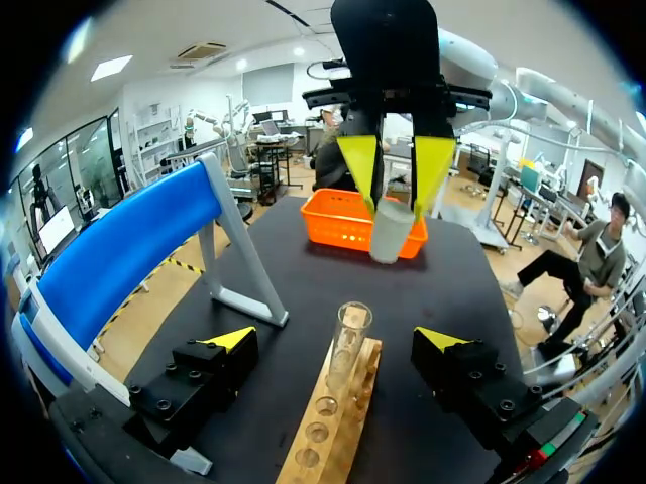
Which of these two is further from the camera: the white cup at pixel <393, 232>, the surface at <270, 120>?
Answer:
surface at <270, 120>
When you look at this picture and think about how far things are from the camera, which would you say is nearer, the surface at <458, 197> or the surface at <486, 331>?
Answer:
surface at <486, 331>
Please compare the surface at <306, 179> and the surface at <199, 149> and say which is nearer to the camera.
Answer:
surface at <199, 149>
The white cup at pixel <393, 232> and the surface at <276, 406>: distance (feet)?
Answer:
0.9
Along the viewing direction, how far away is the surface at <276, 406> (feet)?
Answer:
0.8
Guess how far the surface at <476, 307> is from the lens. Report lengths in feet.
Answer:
1.2
